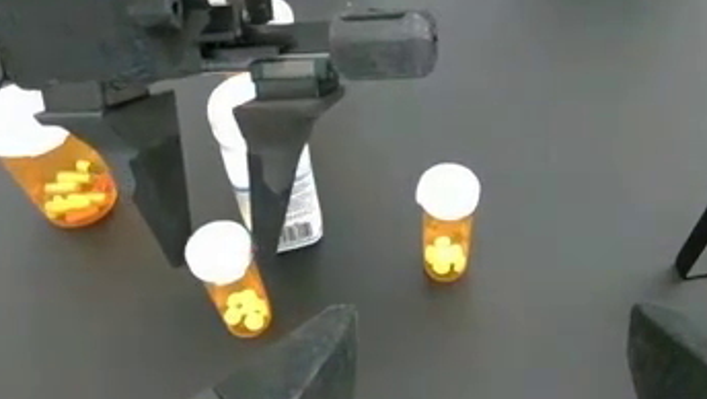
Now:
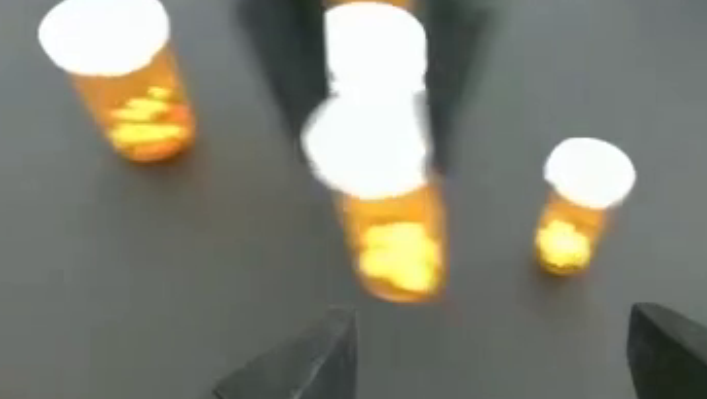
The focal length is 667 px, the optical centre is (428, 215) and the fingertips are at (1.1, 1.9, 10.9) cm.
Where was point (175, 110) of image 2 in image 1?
[98, 179]
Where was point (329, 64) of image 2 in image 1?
[215, 134]
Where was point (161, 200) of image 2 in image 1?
[91, 259]
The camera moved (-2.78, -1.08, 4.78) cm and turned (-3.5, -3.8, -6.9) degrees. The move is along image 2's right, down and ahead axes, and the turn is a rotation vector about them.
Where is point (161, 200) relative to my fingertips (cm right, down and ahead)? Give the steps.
Same point in image 1: (91, 259)
Lens distortion: small
Corrected for the turn = (91, 259) rotated by (3.5, 3.8, 6.9) degrees = (145, 181)
Shift in y = 181 − 200 = -19 px
Pixels from centre = 181 − 215 = -34 px
Depth = (focal length × move down − pixels from centre × move ahead) / shift = (667 × (-1.08) − (-34) × 4.78) / (-19) = (-720.36 − (-162.52)) / (-19) = -557.84 / (-19) = 29.4 cm
Right of the camera = (x − centre x) × depth / focal length = (161 − 428) × 29.4 / 667 = -11.8 cm
Down from the camera = (y − centre y) × depth / focal length = (200 − 215) × 29.4 / 667 = -0.7 cm
Offset = (right, down, depth) − fingertips = (-11.8, -0.7, 29.4) − (1.1, 1.9, 10.9) = (-12.9, -2.6, 18.5) cm
If I closed now, would that point be between the fingertips? no
